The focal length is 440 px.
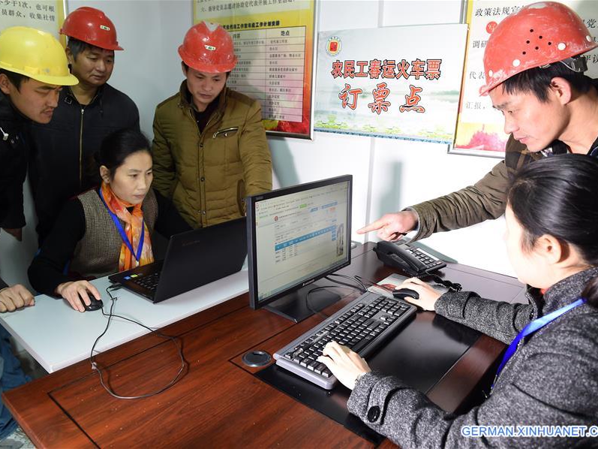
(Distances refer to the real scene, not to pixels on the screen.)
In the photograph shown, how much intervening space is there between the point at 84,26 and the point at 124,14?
555 mm

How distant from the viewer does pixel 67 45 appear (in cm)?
213

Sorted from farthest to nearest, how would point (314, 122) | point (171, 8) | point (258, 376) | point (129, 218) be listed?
point (171, 8)
point (314, 122)
point (129, 218)
point (258, 376)

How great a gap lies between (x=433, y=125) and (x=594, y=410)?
4.63 feet

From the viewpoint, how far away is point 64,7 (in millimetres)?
2240

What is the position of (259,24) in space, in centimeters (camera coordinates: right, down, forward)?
(-21, -109, 238)

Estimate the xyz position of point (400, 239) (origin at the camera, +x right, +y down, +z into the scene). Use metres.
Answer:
(0.45, 0.07, 1.95)

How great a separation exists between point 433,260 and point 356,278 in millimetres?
359

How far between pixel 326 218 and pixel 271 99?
1.22m

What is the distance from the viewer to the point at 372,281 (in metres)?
1.63

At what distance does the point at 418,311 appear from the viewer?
139cm

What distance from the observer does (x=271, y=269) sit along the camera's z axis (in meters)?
1.26

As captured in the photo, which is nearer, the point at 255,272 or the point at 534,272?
the point at 534,272

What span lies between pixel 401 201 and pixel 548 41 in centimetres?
97

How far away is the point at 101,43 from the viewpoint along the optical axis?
209 centimetres

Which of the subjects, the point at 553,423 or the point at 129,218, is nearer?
the point at 553,423

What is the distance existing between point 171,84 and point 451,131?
1.86 m

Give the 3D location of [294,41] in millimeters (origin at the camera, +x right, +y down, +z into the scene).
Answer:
(-24, -936, 2248)

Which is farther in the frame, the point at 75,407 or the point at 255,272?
the point at 255,272

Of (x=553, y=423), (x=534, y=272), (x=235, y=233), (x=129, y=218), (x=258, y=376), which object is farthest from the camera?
(x=129, y=218)

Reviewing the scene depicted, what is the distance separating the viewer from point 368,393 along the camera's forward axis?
889 mm

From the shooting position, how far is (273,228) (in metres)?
1.23

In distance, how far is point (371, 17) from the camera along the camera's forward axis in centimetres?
196
